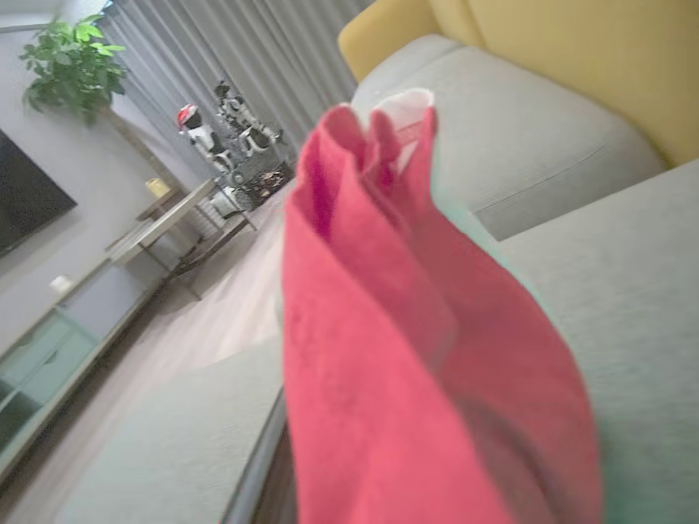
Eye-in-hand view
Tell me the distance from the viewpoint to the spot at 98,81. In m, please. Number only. 2.87
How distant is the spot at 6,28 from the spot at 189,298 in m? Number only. 2.54
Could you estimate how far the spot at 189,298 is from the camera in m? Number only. 2.24
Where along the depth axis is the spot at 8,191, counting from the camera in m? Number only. 2.10
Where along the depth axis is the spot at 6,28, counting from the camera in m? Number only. 2.58
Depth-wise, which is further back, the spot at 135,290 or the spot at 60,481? spot at 135,290
